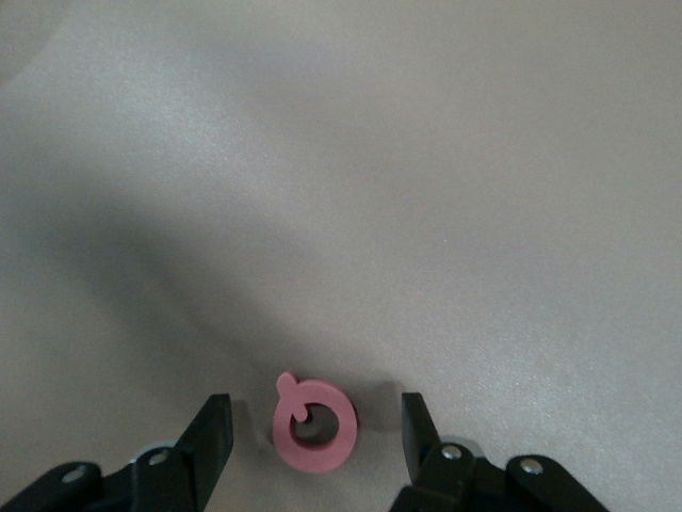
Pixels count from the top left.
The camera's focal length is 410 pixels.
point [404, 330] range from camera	16.7 centimeters
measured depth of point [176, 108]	18.2 centimeters
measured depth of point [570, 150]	17.6 centimeters
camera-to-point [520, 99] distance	18.0 centimeters
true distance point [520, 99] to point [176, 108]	15.2 centimeters
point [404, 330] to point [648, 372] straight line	9.8 centimeters
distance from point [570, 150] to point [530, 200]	2.9 centimeters
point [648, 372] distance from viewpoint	16.3 centimeters
